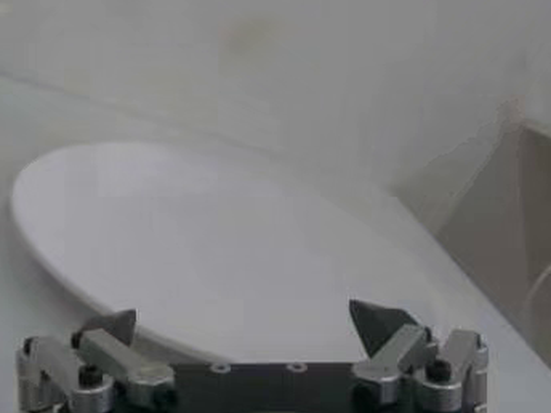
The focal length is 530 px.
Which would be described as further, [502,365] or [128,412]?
[502,365]

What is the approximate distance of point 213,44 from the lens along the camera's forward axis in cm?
68.6

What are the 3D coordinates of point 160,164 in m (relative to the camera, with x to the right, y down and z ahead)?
(-0.108, -0.040, 0.487)

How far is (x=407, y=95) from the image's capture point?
0.75m

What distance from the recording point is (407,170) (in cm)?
78.5

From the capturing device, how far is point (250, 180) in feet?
1.74

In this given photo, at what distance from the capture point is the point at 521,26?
73.8 centimetres

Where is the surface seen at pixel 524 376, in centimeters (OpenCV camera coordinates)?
(17.7, 12.2, 39.8)

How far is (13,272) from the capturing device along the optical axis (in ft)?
0.96

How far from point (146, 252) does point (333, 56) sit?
45.5 cm

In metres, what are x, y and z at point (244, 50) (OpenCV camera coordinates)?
(-0.043, -0.207, 0.694)

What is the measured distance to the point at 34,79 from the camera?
668 mm

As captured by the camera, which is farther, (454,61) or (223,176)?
(454,61)

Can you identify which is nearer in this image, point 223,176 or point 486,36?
point 223,176

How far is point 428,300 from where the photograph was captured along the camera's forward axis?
1.324ft

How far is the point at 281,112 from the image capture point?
730mm

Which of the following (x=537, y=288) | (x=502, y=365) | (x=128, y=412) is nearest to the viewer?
(x=128, y=412)

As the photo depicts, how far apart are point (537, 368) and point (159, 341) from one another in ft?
0.99

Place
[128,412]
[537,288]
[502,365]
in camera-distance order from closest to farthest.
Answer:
[128,412] → [502,365] → [537,288]

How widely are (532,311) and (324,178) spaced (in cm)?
43.6

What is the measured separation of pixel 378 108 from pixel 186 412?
0.66 meters

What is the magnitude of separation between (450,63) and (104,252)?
0.58 meters

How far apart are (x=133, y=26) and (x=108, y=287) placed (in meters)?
0.47
